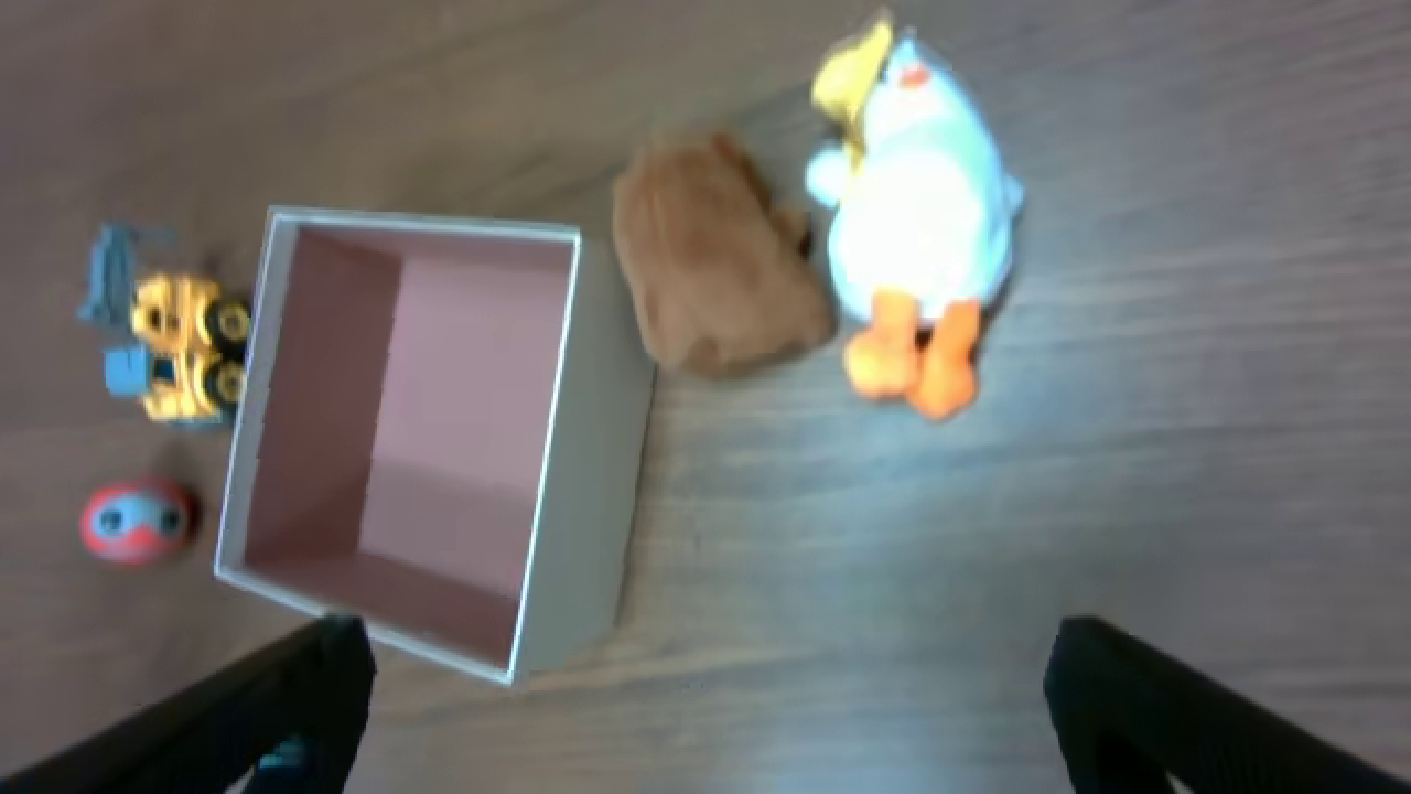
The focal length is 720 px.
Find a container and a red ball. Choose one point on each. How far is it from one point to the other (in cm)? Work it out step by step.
Container: at (448, 404), depth: about 43.2 cm
Red ball: at (139, 514), depth: about 46.8 cm
Difference across the image: about 23.0 cm
Depth difference = 46.8 - 43.2 = 3.6 cm
Total distance = sqrt(difference across the image^2 + depth difference^2) = sqrt(23.0^2 + 3.6^2) = 23.3 cm
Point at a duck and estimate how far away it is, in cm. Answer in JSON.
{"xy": [913, 179], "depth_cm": 27.5}
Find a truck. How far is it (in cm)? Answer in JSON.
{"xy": [179, 323], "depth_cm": 46.2}
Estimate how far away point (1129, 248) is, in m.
0.306
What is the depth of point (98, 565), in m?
0.544
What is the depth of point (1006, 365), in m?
0.321
